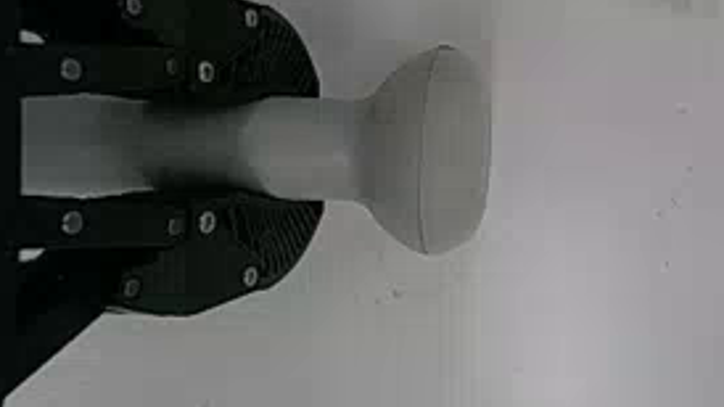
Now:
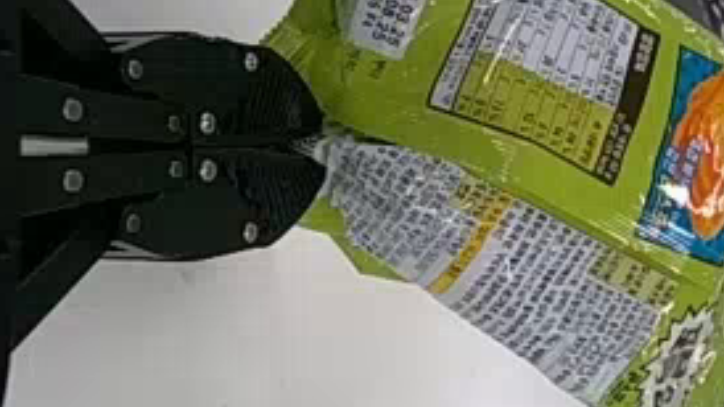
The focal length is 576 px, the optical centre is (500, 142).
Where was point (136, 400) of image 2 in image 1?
out of view
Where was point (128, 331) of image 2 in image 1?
[328, 339]
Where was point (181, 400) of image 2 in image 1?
out of view
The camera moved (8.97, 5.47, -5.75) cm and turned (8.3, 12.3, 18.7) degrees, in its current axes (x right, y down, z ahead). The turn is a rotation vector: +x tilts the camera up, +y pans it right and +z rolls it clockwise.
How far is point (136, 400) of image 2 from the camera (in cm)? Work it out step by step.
In image 1: out of view, so can't triangulate
Depth by eye ≈ 26.3 cm
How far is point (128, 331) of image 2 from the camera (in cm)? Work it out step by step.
In image 1: (328, 339)
Lens distortion: small
Without the rotation = (328, 339) rotated by (-8.3, -12.3, -18.7) degrees = (267, 534)
Disparity in y = 534 - 331 = 203 px
Pixels from centre = 534 - 142 = 392 px
Depth = (focal length * move down - pixels from centre * move ahead) / disparity = (576 * 5.47 - 392 * (-5.75)) / 203 = (3150.72 - (-2254)) / 203 = 5404.72 / 203 = 26.6 cm
